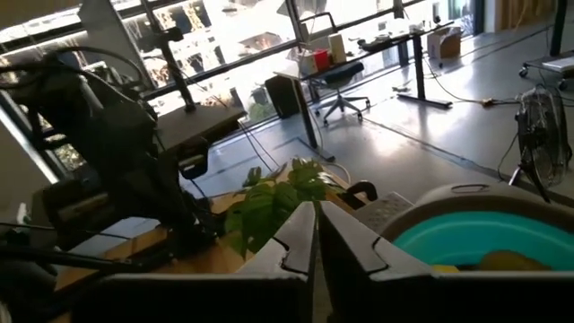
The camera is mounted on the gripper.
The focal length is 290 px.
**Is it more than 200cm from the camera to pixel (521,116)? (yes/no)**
No

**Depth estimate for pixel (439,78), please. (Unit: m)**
3.490

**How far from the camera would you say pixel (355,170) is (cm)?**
236.9

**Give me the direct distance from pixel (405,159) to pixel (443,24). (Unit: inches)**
52.1

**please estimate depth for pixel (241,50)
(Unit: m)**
3.482

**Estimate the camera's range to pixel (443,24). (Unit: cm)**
258.1

